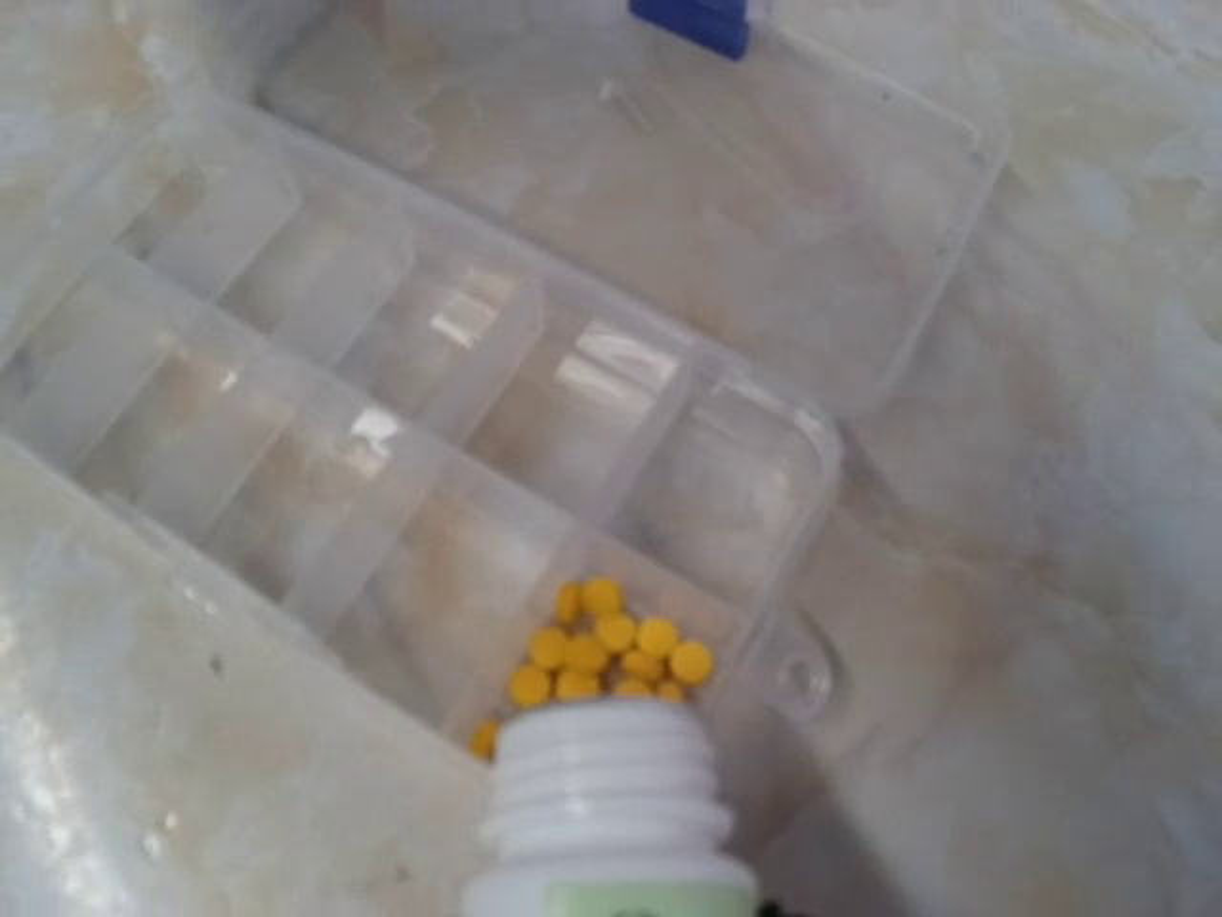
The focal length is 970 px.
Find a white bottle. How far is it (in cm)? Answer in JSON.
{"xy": [608, 826], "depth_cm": 8.4}
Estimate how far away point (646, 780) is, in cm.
8.6
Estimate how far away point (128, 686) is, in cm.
12.8
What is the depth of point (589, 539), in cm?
14.0
